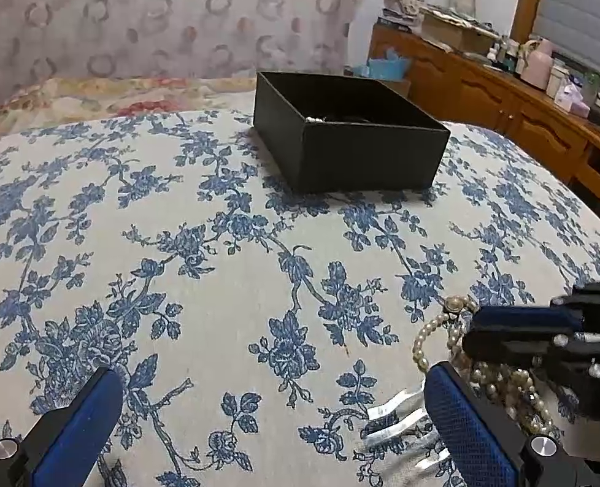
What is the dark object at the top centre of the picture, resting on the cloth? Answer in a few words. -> An open black box
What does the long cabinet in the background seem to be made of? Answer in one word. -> Wood
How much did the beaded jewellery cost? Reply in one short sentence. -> I can't tell its price from the photo.
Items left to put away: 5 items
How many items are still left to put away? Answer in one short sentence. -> There are 5 items left to put away.
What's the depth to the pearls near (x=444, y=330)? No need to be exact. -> Around 20 cm.
